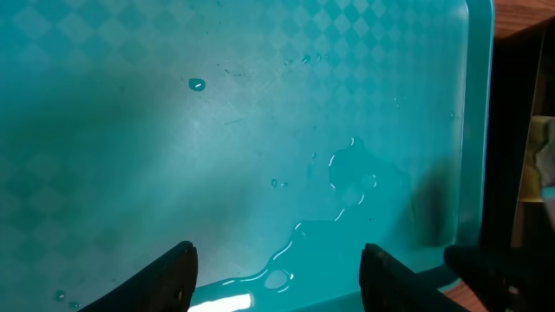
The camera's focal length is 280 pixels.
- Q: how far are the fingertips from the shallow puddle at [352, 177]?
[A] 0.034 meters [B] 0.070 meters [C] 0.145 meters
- C
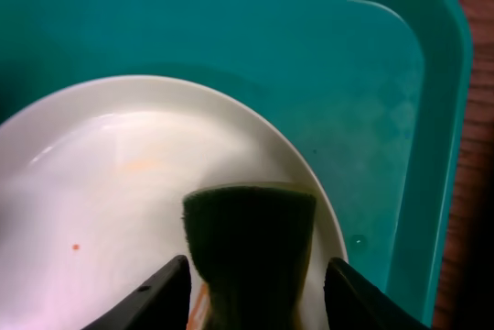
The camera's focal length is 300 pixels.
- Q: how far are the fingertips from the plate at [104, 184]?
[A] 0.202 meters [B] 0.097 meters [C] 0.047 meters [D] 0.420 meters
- B
